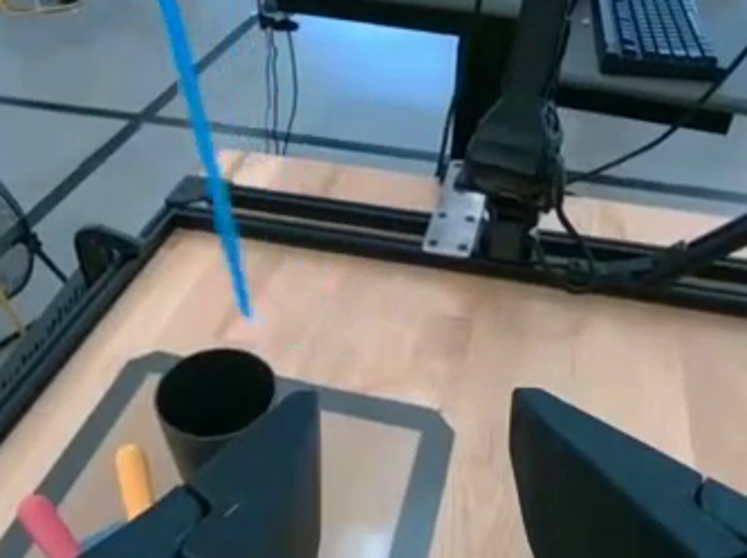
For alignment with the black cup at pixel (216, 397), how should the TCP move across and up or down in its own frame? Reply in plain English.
To line the gripper up with the black cup at pixel (216, 397) in its own frame, it should move 9.8 centimeters to the left and 18.3 centimeters down.
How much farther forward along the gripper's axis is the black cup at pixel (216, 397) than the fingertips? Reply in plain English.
To be level with the black cup at pixel (216, 397), the gripper must still advance 34.1 centimeters.
